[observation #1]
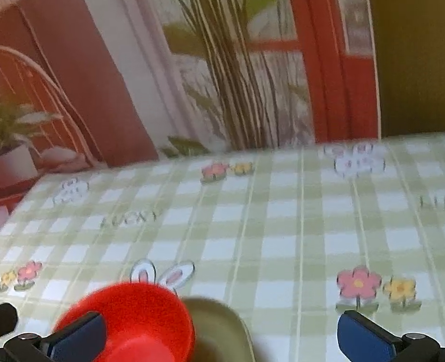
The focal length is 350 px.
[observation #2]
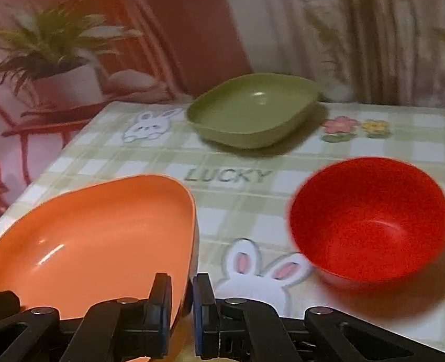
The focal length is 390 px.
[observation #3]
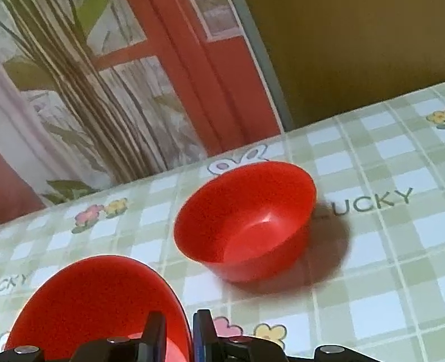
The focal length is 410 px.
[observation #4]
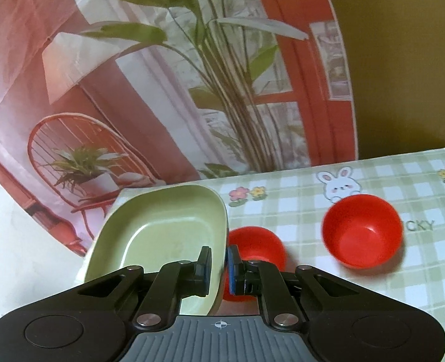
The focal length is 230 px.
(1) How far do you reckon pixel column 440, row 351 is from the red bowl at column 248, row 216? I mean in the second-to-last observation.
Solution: My estimate is 20.8 centimetres.
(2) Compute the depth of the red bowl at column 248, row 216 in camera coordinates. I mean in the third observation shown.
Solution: About 38.3 centimetres from the camera.
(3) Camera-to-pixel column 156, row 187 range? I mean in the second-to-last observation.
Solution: The camera is 51.6 centimetres from pixel column 156, row 187.
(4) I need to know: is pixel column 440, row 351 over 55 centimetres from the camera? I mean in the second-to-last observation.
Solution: No
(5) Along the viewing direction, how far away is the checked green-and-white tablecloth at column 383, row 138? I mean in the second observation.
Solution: It's roughly 39.7 centimetres from the lens.
